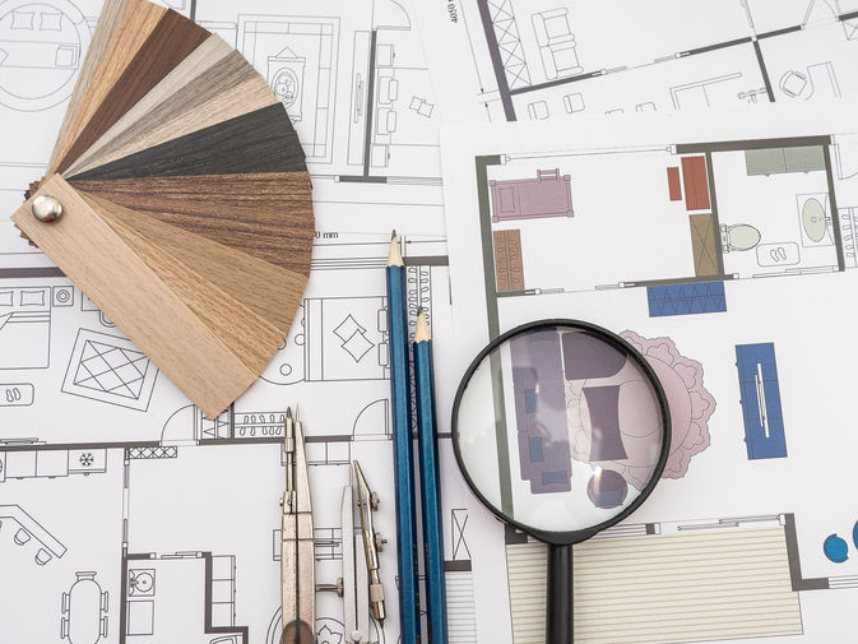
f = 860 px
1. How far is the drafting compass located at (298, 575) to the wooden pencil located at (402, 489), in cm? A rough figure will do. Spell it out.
five centimetres
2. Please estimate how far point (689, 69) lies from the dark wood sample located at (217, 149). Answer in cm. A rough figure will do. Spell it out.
nineteen centimetres
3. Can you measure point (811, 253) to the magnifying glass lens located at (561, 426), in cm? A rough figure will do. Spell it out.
twelve centimetres
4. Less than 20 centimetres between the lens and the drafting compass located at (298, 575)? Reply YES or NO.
NO
